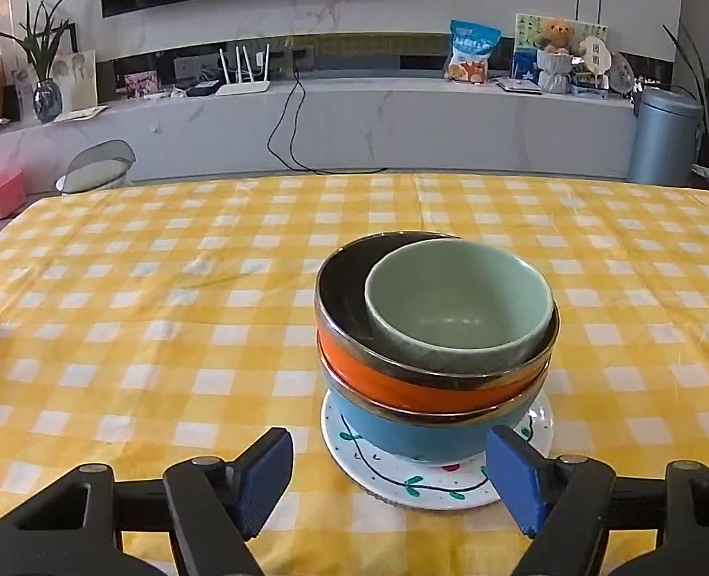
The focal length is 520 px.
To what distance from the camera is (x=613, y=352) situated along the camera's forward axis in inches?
14.54

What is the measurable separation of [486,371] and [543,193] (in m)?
0.487

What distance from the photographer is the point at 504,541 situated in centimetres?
24.4

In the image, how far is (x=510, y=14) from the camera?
169.3 centimetres

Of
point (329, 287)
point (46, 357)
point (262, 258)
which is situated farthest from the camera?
point (262, 258)

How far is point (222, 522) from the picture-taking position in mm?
75

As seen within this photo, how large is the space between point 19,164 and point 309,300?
6.611ft

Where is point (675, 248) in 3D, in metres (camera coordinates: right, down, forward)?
(0.369, -0.050, 0.513)

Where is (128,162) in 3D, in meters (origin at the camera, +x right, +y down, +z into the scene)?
(-0.695, -0.390, 1.449)

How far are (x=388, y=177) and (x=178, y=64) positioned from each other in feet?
5.182

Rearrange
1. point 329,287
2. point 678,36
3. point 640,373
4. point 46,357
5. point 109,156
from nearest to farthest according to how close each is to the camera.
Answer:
point 329,287 → point 640,373 → point 46,357 → point 109,156 → point 678,36

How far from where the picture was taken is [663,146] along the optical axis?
1492 millimetres

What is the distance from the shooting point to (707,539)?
5.7cm

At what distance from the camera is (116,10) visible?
1637 mm

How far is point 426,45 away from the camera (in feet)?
5.889

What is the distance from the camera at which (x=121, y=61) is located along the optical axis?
184.4cm

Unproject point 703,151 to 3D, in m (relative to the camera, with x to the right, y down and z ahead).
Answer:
(1.400, -0.580, 1.695)

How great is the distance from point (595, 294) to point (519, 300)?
219 mm

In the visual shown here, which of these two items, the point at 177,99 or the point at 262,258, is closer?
the point at 262,258

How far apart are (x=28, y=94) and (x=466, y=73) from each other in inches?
72.90

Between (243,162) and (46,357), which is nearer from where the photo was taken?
(46,357)

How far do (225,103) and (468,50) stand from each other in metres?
0.900

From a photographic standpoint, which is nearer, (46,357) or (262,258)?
(46,357)
